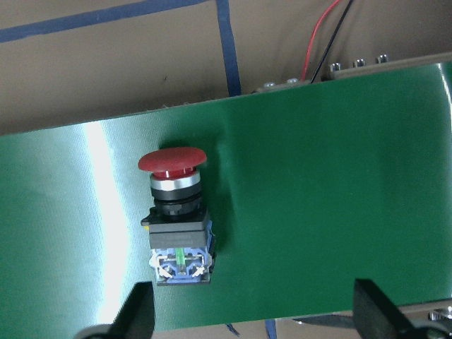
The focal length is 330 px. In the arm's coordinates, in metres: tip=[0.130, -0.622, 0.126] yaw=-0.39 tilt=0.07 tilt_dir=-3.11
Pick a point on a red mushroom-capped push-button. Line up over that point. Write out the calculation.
Red mushroom-capped push-button: at (170, 164)
Spot straight below the gripper: (251, 247)
Error right in the picture: about -0.045 m
Error up in the picture: about 0.059 m
Picture right, in the arm's axes = (cos(yaw), sin(yaw)) = (cos(-0.39), sin(-0.39)) = (0.925, -0.380)
Picture up, in the arm's axes = (-sin(yaw), cos(yaw)) = (0.380, 0.925)
Move = error right * picture right + error up * picture up = -0.045 * (0.925, -0.380) + 0.059 * (0.380, 0.925) = (-0.019, 0.072) m
Target = tip + move = (0.130, -0.622) + (-0.019, 0.072) = (0.111, -0.550) m
Distance to move = sqrt((-0.019)^2 + 0.072^2) = 0.074 m
Lined up before the move (within 0.02 m)? 0.074 >= 0.02, so no
